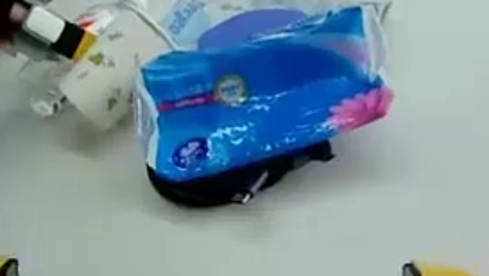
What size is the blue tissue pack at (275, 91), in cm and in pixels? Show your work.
Actual size ≈ 13.8 cm
Edges: (138, 128), (382, 63)
Apparent size = √((382 - 138)² + (128 - 63)²) = 253 px
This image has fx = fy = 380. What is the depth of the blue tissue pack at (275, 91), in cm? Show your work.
Depth = focal length × actual size / apparent size = 380 × 13.8 / 253 = 20.7 cm
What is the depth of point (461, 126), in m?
0.185
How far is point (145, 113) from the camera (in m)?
0.208
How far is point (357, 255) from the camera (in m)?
0.152
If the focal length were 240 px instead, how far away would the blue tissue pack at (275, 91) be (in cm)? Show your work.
Depth = focal length × actual size / apparent size = 240 × 13.8 / 253 = 13.1 cm
